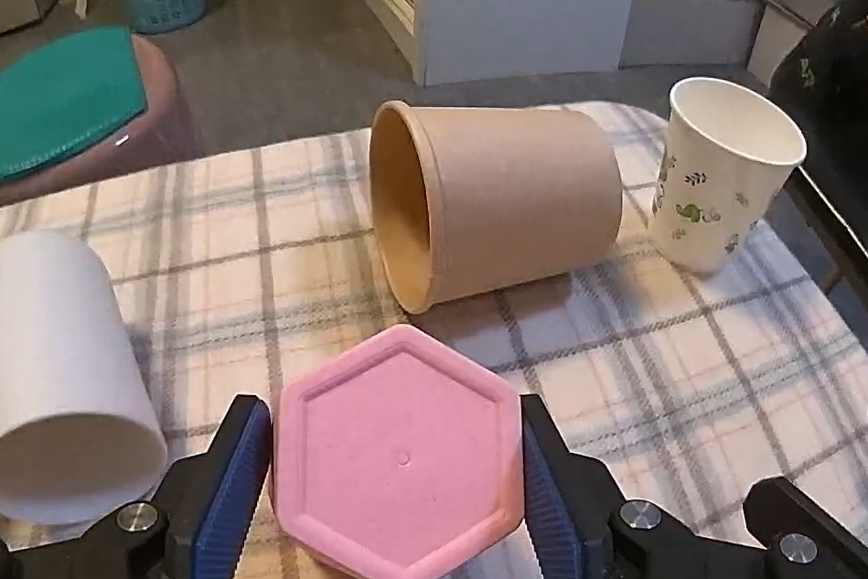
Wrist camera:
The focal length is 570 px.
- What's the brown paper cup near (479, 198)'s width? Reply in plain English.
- Around 0.071 m, I'd say.
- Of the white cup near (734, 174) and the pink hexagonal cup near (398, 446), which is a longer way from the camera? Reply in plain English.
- Looks like the white cup.
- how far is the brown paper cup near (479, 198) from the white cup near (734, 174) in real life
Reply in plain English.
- They're about 0.119 m apart.
